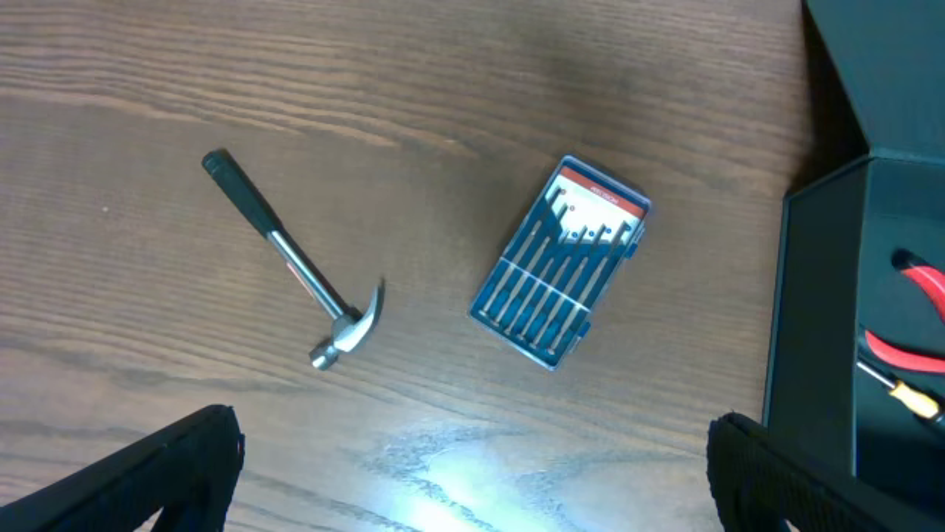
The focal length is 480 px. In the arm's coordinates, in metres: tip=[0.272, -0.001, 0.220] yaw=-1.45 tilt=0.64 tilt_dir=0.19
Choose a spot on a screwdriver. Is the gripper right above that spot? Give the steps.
Screwdriver: pixel (920, 404)
Where the gripper would land: (491, 378)
Offset right in the picture ≈ 0.261 m
Offset up in the picture ≈ -0.011 m
Picture right, in the arm's axes = (cos(yaw), sin(yaw)) = (cos(-1.45), sin(-1.45)) = (0.121, -0.993)
Picture up, in the arm's axes = (-sin(yaw), cos(yaw)) = (0.993, 0.121)
Move = offset right · picture right + offset up · picture up = 0.261 · (0.121, -0.993) + (-0.011) · (0.993, 0.121) = (0.021, -0.261) m
Goal = tip + move = (0.272, -0.001) + (0.021, -0.261) = (0.293, -0.262) m
Length of the move = √(0.021² + (-0.261)²) = 0.262 m
Lined up (within 0.02 m)? 0.262 ≥ 0.02, so no
